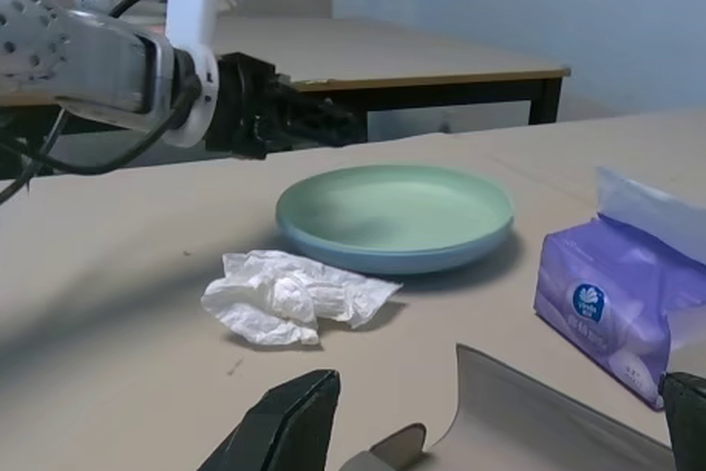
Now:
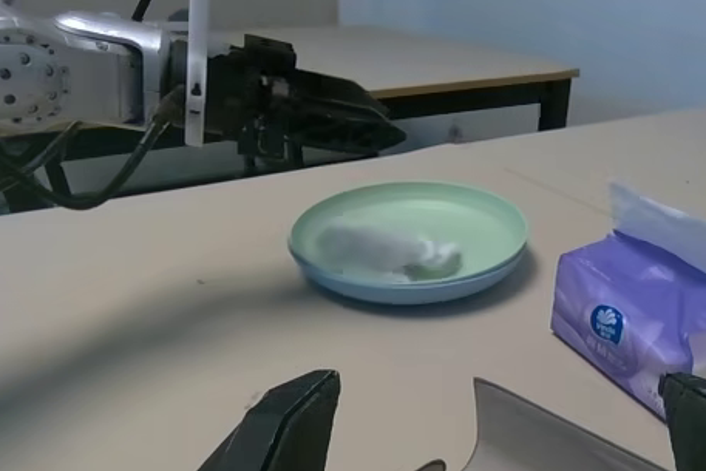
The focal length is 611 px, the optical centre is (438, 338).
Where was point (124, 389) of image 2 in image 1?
[105, 350]
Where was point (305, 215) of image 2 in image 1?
[292, 189]
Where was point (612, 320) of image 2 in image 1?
[594, 298]
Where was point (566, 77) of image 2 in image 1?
[557, 76]
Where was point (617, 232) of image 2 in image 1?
[601, 215]
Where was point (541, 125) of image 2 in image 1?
[531, 120]
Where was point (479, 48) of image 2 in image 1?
[471, 42]
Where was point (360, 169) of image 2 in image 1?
[349, 150]
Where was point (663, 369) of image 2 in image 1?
[643, 349]
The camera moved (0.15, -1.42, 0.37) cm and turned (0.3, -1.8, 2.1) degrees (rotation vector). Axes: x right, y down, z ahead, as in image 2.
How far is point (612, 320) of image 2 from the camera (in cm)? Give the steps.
In image 1: (594, 298)
Lens distortion: small
With the camera's turn undone = (594, 298) rotated by (-0.3, 1.8, -2.1) degrees = (613, 295)
Parallax in y = 295 - 320 = -25 px
Pixels from centre = 295 - 338 = -43 px
Depth = (focal length * move down - pixels from centre * move ahead) / parallax = (611 * (-1.42) - (-43) * 0.37) / (-25) = (-867.62 - (-15.91)) / (-25) = -851.71 / (-25) = 34.1 cm
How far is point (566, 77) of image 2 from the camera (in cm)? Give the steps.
In image 1: (557, 76)
Lens distortion: small
With the camera's turn undone = (557, 76) rotated by (-0.3, 1.8, -2.1) degrees = (567, 74)
Parallax in y = 74 - 77 = -3 px, too small to triangulate
Depth by eye ≈ 146.0 cm
